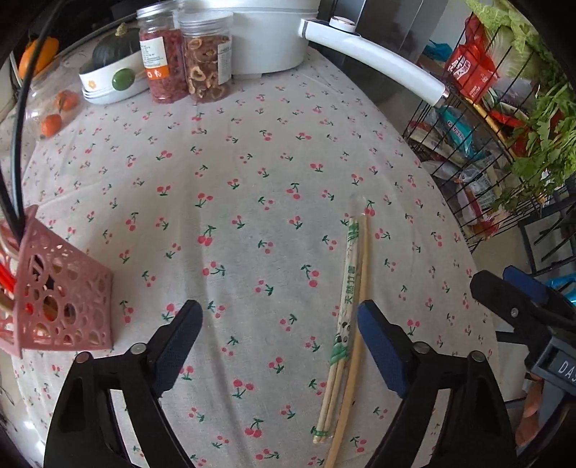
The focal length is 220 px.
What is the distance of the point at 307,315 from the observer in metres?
0.158

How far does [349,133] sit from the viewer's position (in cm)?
24.2

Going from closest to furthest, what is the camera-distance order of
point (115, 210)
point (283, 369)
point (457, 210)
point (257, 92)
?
point (283, 369), point (115, 210), point (257, 92), point (457, 210)

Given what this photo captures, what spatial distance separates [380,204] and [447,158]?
0.856 feet

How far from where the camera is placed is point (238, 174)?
0.196 metres

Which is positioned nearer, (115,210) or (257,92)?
(115,210)

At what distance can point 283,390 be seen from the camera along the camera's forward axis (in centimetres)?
13.3

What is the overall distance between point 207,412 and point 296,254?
142 mm

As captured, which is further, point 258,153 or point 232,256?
point 258,153

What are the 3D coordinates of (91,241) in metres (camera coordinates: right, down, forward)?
(-0.177, -0.001, 0.149)

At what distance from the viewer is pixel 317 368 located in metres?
0.142

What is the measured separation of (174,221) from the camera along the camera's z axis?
0.559ft

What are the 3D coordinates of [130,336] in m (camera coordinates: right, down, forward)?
(-0.116, 0.072, 0.130)

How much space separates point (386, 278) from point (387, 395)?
10.5cm

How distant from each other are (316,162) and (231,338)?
18.0cm

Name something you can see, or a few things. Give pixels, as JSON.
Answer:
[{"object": "pink basket", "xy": [58, 306]}]

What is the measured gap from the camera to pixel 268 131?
22.2 centimetres

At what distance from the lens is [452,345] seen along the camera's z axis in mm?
153
